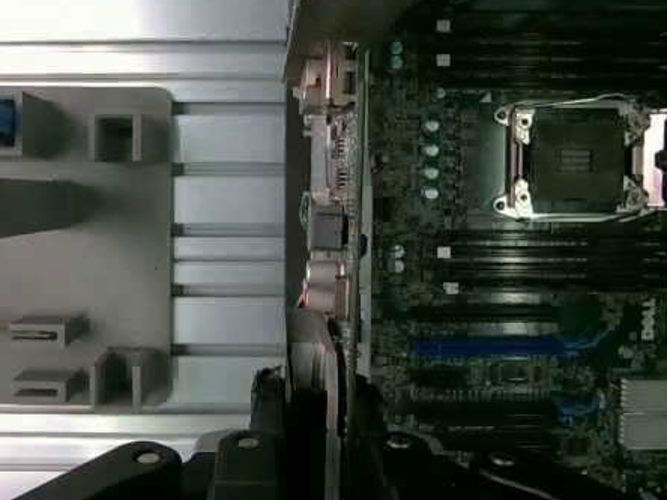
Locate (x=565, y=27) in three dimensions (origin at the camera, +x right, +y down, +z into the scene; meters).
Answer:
(0.142, -0.136, 0.365)

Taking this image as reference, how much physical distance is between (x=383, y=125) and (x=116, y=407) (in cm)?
23.6

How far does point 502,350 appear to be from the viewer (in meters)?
0.38

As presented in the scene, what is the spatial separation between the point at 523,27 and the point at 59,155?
0.30 m

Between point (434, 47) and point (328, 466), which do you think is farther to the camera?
point (434, 47)

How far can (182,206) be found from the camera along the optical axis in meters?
0.38

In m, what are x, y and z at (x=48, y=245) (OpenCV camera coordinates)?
(-0.185, -0.003, 0.371)

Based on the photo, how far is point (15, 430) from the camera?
0.39 meters

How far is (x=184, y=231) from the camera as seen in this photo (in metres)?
0.38

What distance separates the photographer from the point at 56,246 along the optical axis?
372 millimetres

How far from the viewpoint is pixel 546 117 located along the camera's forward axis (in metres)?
0.37

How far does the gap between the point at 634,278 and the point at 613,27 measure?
0.510 ft

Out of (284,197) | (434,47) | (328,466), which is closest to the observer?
(328,466)

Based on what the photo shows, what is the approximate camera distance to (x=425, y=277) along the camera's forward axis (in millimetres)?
376

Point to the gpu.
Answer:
(325,240)

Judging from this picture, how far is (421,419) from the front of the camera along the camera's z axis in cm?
38.7

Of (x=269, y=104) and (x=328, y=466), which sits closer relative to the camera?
(x=328, y=466)

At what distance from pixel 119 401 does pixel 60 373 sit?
50 mm
